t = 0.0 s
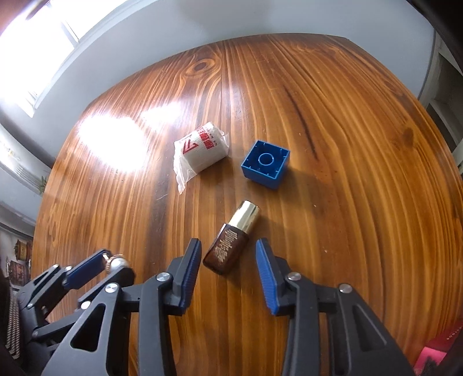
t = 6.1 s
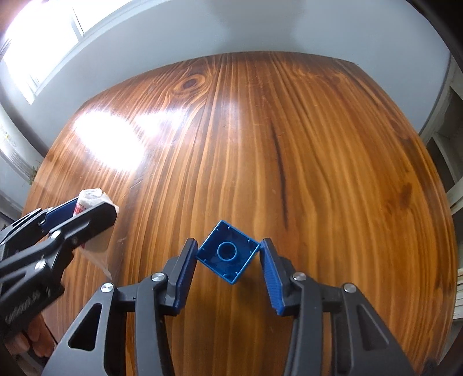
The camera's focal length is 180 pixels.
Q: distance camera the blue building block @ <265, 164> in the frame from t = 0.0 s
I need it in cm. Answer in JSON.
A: {"value_cm": 14.3}
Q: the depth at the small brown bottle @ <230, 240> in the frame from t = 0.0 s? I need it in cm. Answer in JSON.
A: {"value_cm": 12.7}
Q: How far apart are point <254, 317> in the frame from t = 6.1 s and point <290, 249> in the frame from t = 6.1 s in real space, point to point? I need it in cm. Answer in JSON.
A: {"value_cm": 5.6}
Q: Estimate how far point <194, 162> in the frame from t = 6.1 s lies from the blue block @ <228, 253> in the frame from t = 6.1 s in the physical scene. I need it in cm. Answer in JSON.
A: {"value_cm": 10.1}
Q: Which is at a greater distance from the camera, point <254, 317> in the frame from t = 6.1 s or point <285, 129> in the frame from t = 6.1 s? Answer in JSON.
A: {"value": "point <285, 129> in the frame from t = 6.1 s"}
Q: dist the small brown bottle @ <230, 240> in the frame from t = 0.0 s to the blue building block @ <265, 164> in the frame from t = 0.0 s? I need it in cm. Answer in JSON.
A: {"value_cm": 6.7}
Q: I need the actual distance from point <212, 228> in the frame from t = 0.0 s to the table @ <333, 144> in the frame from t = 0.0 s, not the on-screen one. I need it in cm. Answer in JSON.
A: {"value_cm": 14.9}
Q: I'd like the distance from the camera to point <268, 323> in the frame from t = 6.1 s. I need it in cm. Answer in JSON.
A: {"value_cm": 9.8}
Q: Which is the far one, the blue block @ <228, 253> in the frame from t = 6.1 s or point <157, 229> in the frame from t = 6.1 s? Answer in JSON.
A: {"value": "point <157, 229> in the frame from t = 6.1 s"}
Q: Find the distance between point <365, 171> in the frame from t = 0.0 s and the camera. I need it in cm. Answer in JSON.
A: {"value_cm": 13.7}
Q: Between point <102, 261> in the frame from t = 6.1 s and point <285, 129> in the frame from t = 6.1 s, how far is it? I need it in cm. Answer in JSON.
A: {"value_cm": 21.3}
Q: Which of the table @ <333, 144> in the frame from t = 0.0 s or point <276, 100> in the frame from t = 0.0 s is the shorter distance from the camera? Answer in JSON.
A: {"value": "table @ <333, 144> in the frame from t = 0.0 s"}
